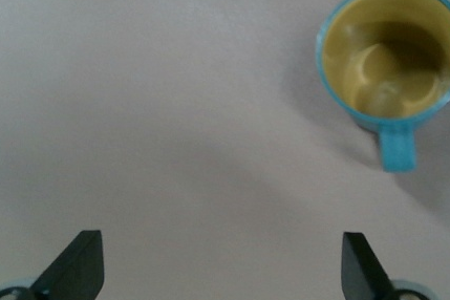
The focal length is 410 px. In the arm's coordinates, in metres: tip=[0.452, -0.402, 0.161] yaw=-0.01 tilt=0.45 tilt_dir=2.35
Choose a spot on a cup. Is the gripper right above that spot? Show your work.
Cup: pixel (394, 44)
Where the gripper would land: (305, 225)
Offset right in the image ≈ 0.079 m
Offset up in the image ≈ 0.135 m
Image right, in the arm's axes = (cos(yaw), sin(yaw)) = (cos(-0.01), sin(-0.01)) = (1.000, -0.010)
Image up, in the arm's axes = (-sin(yaw), cos(yaw)) = (0.010, 1.000)
Move = offset right · image right + offset up · image up = 0.079 · (1.000, -0.010) + 0.135 · (0.010, 1.000) = (0.080, 0.134) m
Goal = tip + move = (0.452, -0.402) + (0.080, 0.134) = (0.532, -0.268) m
Distance to move = √(0.080² + 0.134²) = 0.156 m
Lined up (within 0.02 m)? 0.156 ≥ 0.02, so no
